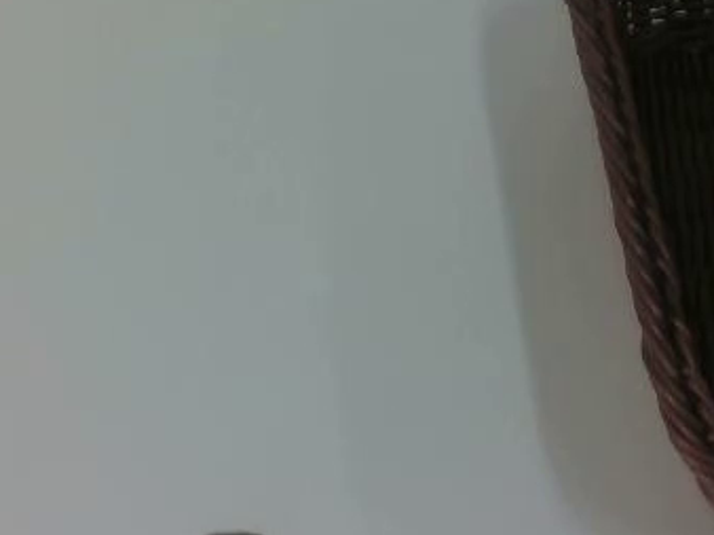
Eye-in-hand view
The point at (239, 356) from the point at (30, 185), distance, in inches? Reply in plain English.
The distance is about 4.9 inches.

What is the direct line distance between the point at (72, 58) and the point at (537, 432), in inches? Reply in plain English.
Roughly 10.8 inches.

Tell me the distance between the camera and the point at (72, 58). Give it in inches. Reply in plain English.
Around 23.1 inches.

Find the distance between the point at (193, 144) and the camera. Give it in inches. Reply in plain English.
Depth: 21.7 inches.

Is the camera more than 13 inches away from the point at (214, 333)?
Yes.

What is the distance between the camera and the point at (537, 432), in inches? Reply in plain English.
Maybe 18.3 inches.

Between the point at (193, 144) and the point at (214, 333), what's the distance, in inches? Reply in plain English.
I get 4.0 inches.

